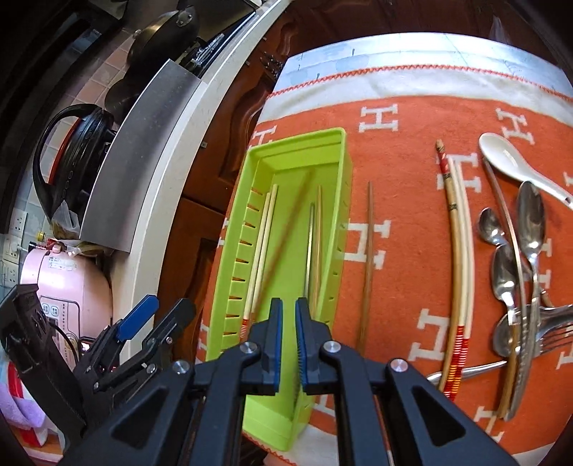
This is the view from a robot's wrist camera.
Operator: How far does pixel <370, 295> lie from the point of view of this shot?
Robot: roughly 0.177 m
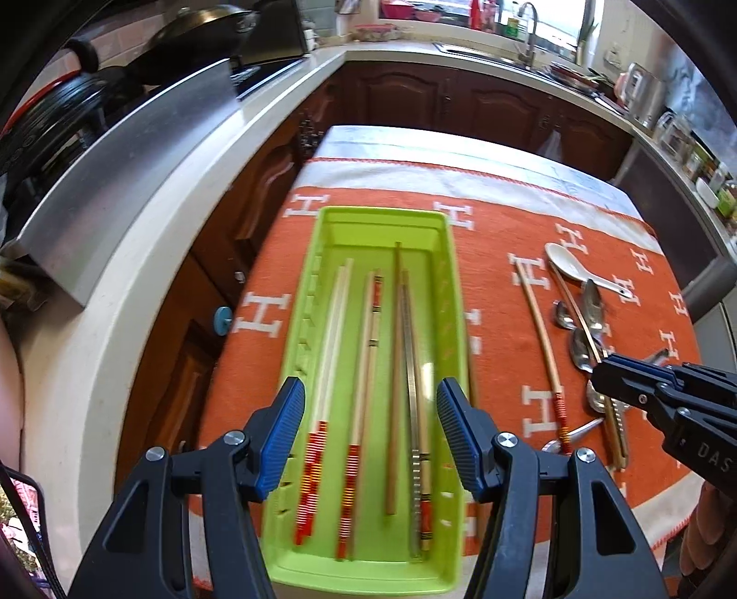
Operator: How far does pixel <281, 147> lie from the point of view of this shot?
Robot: roughly 0.410 m
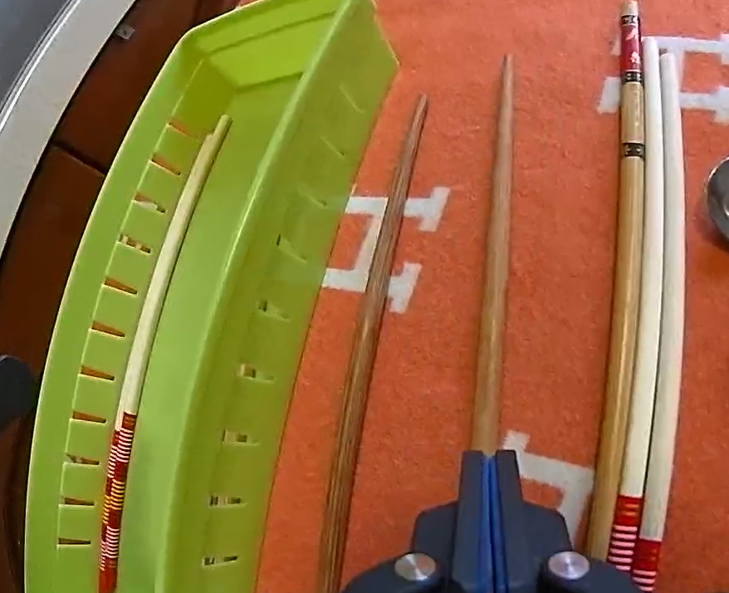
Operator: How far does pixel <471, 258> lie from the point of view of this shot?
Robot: roughly 0.153 m
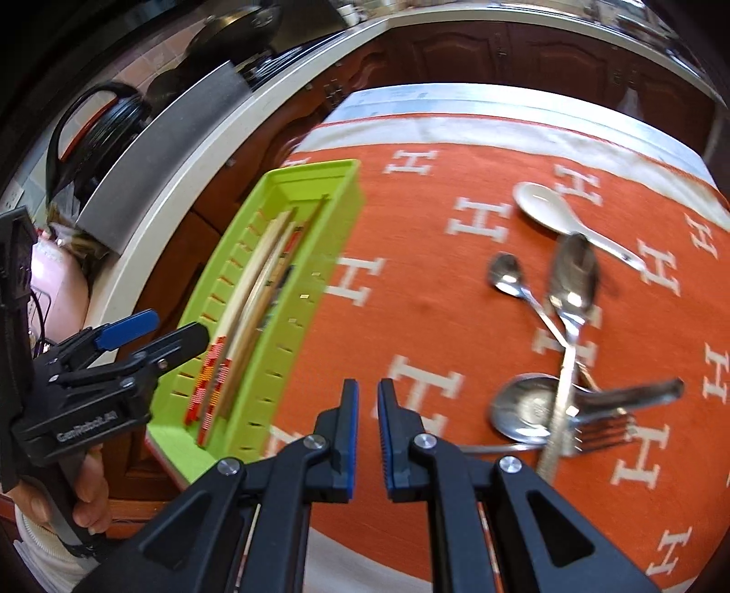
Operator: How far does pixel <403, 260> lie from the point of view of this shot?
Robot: roughly 0.218 m
